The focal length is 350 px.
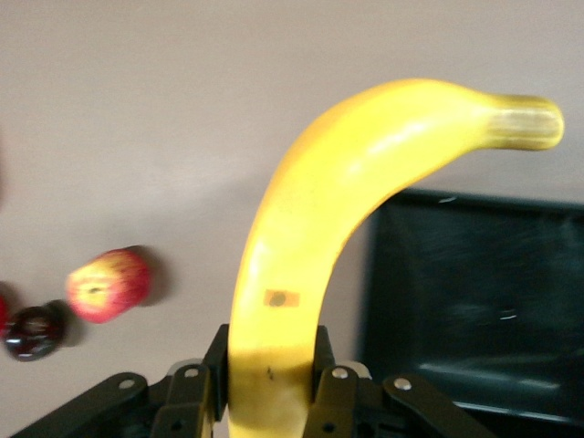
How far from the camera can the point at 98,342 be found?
0.424 m

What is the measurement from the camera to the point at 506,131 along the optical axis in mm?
117

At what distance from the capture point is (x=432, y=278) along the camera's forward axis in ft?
1.181

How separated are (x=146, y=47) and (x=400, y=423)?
1.324ft

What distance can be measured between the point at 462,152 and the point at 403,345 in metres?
0.303

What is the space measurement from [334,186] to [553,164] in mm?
320

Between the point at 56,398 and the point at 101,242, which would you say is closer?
the point at 101,242

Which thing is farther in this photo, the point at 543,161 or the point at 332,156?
the point at 543,161

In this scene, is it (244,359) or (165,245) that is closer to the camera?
(244,359)

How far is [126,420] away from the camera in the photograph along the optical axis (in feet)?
0.338

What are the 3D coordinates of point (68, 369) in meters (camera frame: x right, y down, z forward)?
(-0.281, 0.182, 0.435)

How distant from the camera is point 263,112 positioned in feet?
1.180

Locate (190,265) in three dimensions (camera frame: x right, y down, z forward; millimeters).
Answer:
(-117, 48, 394)

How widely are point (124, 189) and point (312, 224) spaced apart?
1.119ft

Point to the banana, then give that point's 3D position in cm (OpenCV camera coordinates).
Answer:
(342, 220), at (1.6, -0.1, 11.5)

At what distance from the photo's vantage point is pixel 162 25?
36.1 centimetres

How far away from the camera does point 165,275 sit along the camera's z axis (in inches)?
15.74

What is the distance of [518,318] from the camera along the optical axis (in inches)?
13.92
